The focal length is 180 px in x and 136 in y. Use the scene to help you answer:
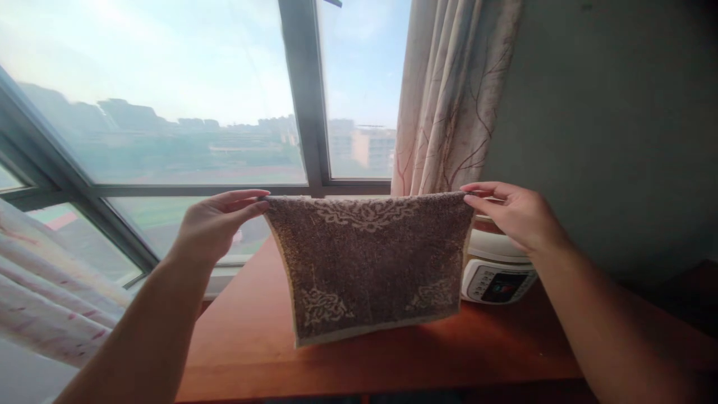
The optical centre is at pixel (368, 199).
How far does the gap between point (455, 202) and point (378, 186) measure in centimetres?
52.0

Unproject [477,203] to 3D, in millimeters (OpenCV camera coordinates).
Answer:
(151, 8, 246)

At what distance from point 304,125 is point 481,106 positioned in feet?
1.766

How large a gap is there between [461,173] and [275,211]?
56.4 cm

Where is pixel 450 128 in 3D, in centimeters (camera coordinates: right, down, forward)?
(27.0, -30.7, 58.3)

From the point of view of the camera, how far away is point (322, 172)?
0.721 m

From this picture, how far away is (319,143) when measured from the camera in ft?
2.106

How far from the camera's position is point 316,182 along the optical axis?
73.3 centimetres

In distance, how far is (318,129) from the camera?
61.4 centimetres

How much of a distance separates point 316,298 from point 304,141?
2.015ft

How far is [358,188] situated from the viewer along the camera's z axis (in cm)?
77.7

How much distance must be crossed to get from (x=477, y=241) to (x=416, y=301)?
19.3 centimetres

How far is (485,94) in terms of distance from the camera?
0.463 meters

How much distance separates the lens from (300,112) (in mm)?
581

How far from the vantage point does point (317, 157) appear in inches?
26.70

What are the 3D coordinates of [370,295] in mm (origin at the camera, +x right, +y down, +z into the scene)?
(5, 244, 338)

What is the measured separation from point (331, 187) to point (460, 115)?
567 mm

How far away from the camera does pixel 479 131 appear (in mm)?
513
